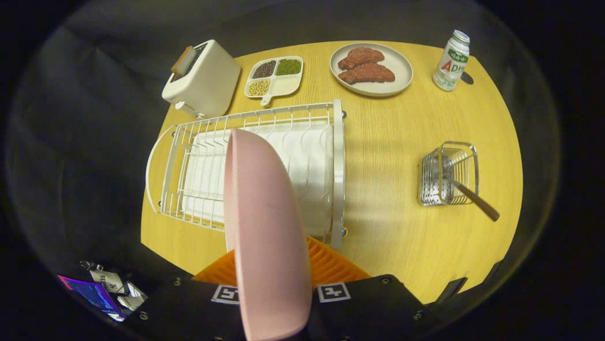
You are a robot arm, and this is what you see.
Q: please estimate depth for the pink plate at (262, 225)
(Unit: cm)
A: 7.1 cm
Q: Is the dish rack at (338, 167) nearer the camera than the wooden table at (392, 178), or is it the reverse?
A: The dish rack
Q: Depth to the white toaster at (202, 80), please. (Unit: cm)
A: 35.1 cm
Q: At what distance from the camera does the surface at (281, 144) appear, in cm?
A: 38.7 cm
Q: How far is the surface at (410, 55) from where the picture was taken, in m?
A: 0.377 m
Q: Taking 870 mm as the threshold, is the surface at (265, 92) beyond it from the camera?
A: Nope
